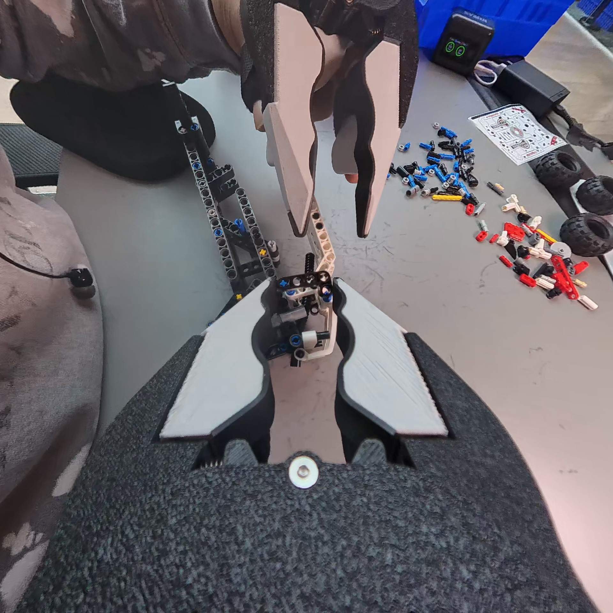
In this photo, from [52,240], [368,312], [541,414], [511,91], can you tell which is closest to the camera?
[368,312]

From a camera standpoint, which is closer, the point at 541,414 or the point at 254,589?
the point at 254,589

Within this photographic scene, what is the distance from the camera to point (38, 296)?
15.5 centimetres

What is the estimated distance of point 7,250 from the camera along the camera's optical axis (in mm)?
146

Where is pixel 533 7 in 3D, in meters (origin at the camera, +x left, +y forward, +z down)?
(-0.387, 0.439, -0.511)

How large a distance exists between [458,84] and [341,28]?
1.443 feet

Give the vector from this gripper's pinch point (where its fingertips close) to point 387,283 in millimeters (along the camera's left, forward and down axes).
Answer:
(-79, 101, -8)

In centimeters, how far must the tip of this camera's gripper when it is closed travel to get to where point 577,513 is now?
27.6

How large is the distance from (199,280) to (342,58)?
18.3 centimetres

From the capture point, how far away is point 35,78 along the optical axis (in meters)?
0.227

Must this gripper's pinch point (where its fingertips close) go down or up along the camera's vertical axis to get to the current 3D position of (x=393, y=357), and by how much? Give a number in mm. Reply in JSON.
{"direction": "down", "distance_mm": 31}

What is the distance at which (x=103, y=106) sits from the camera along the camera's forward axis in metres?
0.251

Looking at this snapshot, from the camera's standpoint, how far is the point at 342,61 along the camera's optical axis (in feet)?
0.506

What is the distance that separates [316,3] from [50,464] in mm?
282

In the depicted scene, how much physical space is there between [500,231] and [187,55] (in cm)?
36.0

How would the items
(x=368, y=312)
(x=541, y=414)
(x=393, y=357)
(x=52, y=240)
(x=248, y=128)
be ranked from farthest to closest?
(x=248, y=128)
(x=541, y=414)
(x=52, y=240)
(x=368, y=312)
(x=393, y=357)

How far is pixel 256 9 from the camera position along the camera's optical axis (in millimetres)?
114

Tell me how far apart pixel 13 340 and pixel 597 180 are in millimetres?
600

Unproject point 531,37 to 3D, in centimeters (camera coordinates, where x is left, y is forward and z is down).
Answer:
(-42.1, 48.2, -50.5)

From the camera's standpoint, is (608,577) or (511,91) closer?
(608,577)

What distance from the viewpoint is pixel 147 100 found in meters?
0.265

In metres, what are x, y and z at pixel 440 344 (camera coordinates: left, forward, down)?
(-0.123, 0.237, 0.035)

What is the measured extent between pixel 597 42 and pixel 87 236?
16.276ft

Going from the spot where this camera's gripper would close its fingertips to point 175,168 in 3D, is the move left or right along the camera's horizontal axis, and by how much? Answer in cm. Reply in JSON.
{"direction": "left", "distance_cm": 13.1}

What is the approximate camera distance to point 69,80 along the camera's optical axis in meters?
0.248

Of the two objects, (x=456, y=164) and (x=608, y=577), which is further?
(x=456, y=164)

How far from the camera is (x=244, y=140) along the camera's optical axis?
0.298 metres
